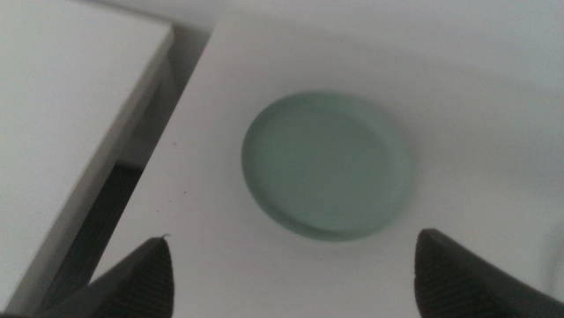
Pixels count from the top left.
| gripper lateral delta to the green bowl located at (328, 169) | right: 0.048 m |
